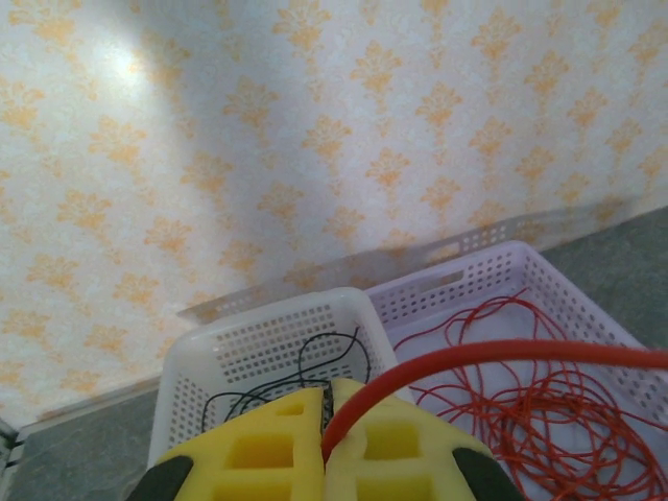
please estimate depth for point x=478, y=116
50.9 centimetres

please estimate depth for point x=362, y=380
52.7 centimetres

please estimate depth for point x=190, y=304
56.6 centimetres

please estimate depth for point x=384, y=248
59.6 centimetres

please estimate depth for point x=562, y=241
67.1 centimetres

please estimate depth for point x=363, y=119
47.5 centimetres

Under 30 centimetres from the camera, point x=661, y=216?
no

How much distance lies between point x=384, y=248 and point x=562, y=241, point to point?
31.2 centimetres

